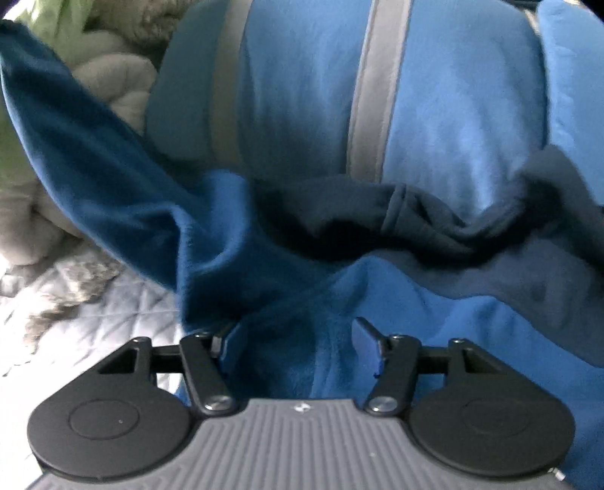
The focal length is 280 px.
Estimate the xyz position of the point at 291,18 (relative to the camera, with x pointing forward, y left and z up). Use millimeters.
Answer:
(267, 11, 307)

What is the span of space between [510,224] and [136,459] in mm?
277

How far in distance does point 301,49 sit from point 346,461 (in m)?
0.382

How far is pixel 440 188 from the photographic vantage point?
10.49 inches

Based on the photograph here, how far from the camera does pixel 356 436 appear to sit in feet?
0.149

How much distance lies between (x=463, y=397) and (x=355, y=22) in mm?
366

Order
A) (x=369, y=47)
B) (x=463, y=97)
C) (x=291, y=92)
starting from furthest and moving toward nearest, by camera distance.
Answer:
1. (x=291, y=92)
2. (x=369, y=47)
3. (x=463, y=97)

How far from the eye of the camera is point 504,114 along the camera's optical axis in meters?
0.201

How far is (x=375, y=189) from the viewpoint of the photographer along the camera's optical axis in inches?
8.94

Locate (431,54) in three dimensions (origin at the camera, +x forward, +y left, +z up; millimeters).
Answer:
(218, -142, 214)

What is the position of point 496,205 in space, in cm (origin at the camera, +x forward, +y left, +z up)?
(20.5, -17.9, 4.3)

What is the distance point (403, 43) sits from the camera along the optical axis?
22.8 cm

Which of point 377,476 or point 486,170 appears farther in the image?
point 486,170

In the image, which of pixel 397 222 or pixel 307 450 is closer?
pixel 307 450

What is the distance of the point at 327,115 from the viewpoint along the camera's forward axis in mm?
303

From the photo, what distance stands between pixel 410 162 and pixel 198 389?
0.292m

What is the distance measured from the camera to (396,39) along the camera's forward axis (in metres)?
0.230

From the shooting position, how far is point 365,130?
0.944 feet

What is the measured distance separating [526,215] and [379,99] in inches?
7.64

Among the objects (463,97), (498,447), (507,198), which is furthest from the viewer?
(463,97)

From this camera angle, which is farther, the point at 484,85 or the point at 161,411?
the point at 484,85

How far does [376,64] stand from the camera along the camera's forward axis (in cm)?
25.1

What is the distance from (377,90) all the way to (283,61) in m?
0.132
